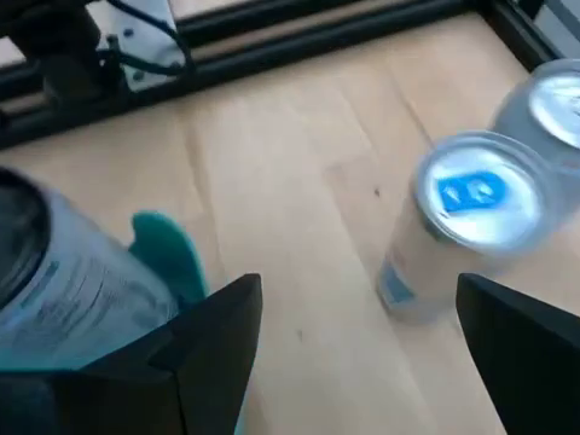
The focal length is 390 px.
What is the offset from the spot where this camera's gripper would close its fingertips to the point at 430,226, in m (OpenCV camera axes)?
(0.032, -0.016, 0.032)

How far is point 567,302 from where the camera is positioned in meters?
0.239

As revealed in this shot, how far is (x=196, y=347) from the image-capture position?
0.217ft

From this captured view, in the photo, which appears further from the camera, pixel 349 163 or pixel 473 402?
pixel 349 163

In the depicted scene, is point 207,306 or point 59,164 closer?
point 207,306

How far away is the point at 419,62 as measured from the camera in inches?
13.48

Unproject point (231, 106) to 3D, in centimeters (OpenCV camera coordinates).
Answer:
(-4.9, -9.4, 33.7)

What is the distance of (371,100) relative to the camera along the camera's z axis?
1.074 feet

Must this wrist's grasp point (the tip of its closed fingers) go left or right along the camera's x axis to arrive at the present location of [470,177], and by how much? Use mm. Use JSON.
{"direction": "right", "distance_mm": 48}

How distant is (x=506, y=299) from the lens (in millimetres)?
84

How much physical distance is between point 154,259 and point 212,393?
165 millimetres

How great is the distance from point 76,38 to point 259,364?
0.254m

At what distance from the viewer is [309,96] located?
0.336m

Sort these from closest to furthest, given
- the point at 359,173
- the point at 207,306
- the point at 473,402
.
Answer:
the point at 207,306, the point at 473,402, the point at 359,173

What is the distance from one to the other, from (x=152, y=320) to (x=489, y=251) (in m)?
0.147

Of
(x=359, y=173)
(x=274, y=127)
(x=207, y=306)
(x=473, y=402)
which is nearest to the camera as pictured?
(x=207, y=306)

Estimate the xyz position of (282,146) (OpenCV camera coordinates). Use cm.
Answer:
(-0.6, -5.6, 31.4)

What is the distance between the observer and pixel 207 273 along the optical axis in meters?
0.273

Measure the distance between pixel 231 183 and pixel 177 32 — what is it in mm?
144

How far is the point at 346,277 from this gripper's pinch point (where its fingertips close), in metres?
0.157

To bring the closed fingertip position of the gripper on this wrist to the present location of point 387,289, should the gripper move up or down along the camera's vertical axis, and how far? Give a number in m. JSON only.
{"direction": "down", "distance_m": 0.022}

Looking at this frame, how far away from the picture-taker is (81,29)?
283mm

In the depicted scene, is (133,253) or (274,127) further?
(274,127)

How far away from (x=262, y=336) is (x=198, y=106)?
0.660 ft

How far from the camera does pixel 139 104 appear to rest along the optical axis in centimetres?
33.8

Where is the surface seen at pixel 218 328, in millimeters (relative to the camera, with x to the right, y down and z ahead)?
(-13, 21, 74)

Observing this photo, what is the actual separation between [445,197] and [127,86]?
282 millimetres
